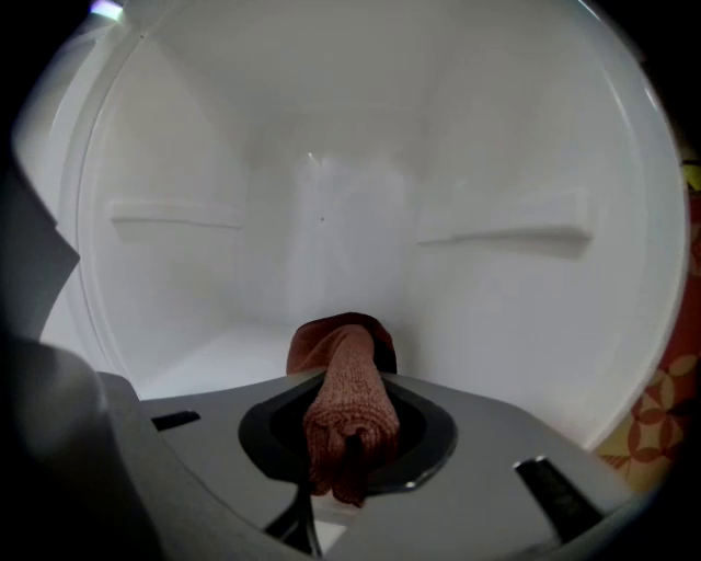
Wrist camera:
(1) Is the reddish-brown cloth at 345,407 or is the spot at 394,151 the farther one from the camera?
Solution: The spot at 394,151, I'd say.
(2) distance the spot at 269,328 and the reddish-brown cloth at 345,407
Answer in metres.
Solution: About 0.173 meters apart.
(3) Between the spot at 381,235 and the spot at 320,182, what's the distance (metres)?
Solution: I get 0.082 meters.
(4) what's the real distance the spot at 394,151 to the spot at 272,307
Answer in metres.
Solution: Approximately 0.216 meters.
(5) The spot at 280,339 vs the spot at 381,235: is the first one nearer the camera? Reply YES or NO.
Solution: NO
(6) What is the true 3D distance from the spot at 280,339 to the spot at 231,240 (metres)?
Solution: Roughly 0.127 meters in a straight line.
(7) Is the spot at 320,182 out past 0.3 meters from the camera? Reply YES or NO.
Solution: NO
